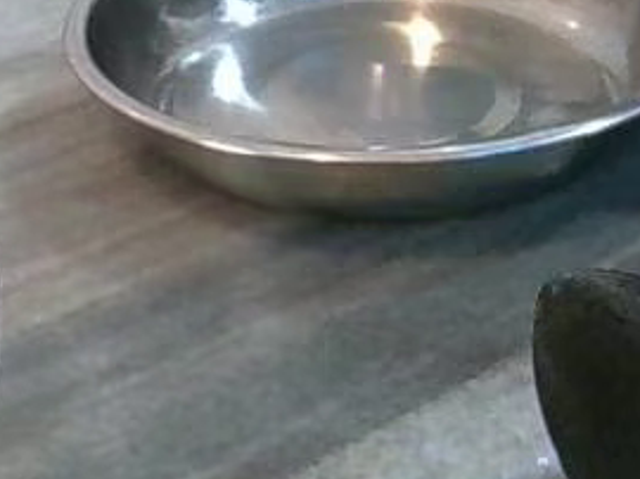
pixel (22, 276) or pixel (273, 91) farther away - Pixel (273, 91)
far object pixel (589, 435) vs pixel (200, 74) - Pixel (200, 74)
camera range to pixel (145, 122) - 20.4 centimeters
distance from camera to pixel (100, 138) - 23.9 centimeters
